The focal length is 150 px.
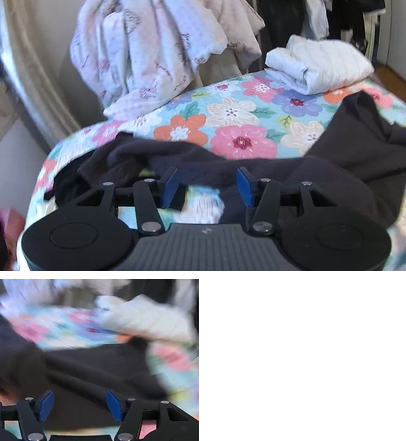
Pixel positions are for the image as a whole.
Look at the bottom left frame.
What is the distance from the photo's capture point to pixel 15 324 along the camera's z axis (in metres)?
0.58

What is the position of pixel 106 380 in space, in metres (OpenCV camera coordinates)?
(0.018, 0.052, 0.385)

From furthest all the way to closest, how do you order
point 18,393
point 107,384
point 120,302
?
1. point 120,302
2. point 107,384
3. point 18,393

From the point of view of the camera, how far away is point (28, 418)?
2.62 inches

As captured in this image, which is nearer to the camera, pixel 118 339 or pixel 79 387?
pixel 79 387

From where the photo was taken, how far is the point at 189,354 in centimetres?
60.3

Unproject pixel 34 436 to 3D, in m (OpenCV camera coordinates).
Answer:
(-0.026, 0.032, 0.053)

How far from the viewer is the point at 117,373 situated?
41.5 centimetres

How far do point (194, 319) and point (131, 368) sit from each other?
3.515 feet

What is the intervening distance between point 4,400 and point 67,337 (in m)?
0.34

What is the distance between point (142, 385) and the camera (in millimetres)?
361

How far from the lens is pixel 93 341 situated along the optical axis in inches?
22.31

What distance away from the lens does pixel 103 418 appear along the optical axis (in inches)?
11.81

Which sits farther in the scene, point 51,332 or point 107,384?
point 51,332

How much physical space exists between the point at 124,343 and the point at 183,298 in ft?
2.83

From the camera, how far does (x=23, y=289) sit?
0.76 m

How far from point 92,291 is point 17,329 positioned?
554 mm
